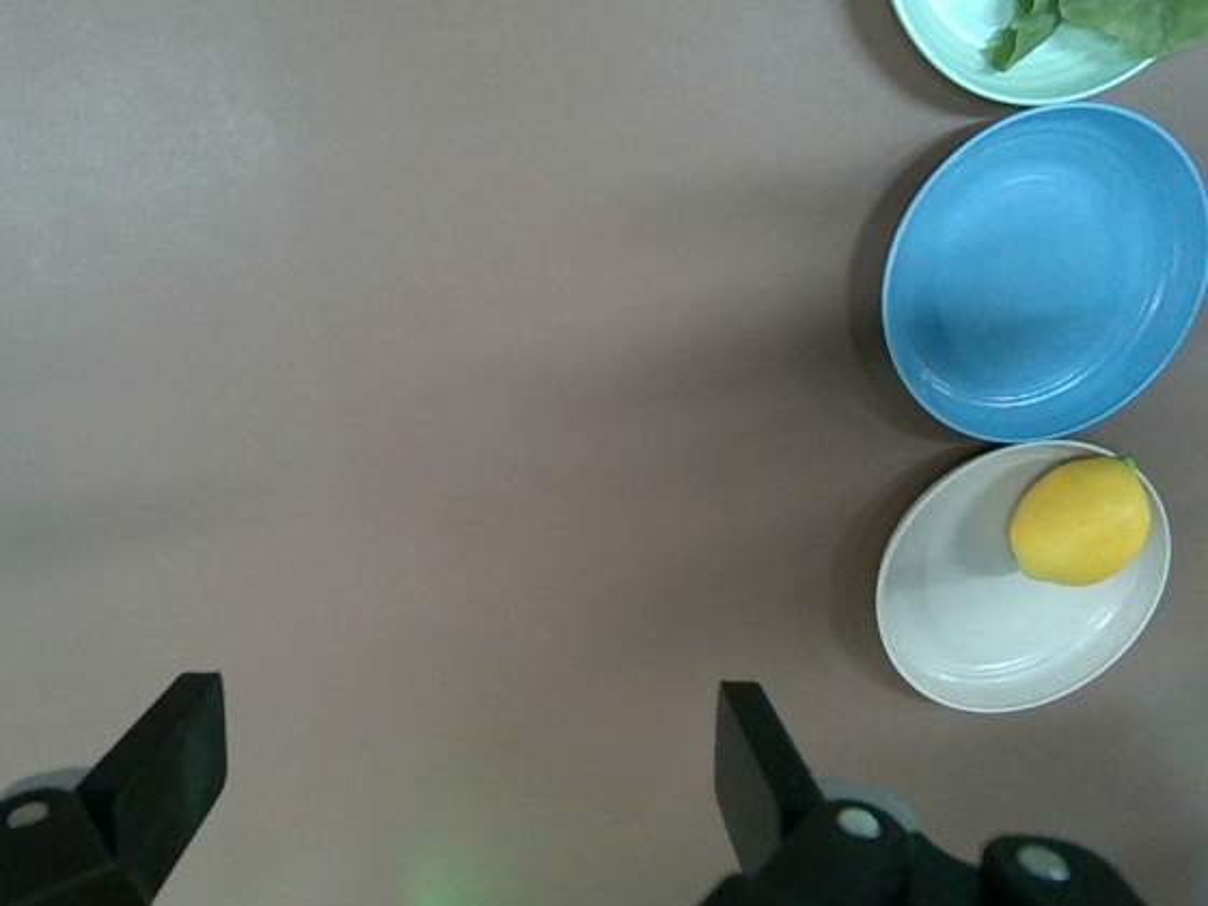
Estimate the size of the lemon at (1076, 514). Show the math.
Physical size ≈ 7.1 cm
Opposite edges: (1053, 468), (1108, 578)
Apparent size = √((1108 - 1053)² + (578 - 468)²) = 123 px
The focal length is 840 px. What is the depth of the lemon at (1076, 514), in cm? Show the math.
Depth = focal length · physical size / apparent size = 840 · 7.1 / 123 = 48.5 cm
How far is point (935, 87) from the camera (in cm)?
47.0
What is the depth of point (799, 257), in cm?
49.2
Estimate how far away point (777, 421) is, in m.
0.520
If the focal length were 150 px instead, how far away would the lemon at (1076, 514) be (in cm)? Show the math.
Depth = focal length · physical size / apparent size = 150 · 7.1 / 123 = 8.7 cm
